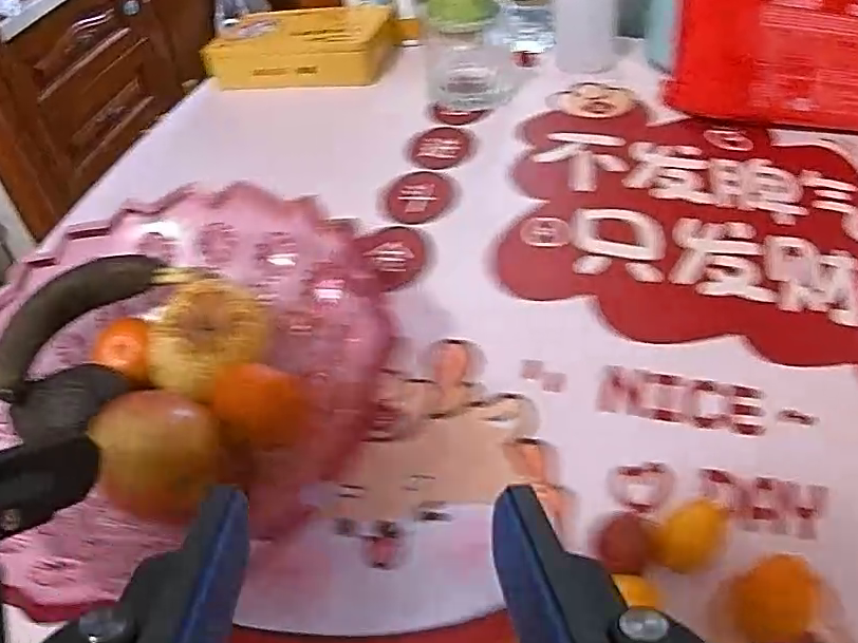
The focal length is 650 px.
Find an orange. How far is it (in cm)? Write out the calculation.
Pixel: (259, 403)
Endpoints: (213, 390), (305, 422)
Apparent size = sqrt((305 - 213)**2 + (422 - 390)**2) = 97 px
Real size ~ 4.6 cm
Distance = focal length * real size / apparent size = 650 * 4.6 / 97 = 30.8 cm
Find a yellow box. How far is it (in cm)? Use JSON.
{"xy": [341, 45], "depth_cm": 57.7}
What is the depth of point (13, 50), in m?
1.116
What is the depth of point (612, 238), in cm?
41.2
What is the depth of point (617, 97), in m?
0.532
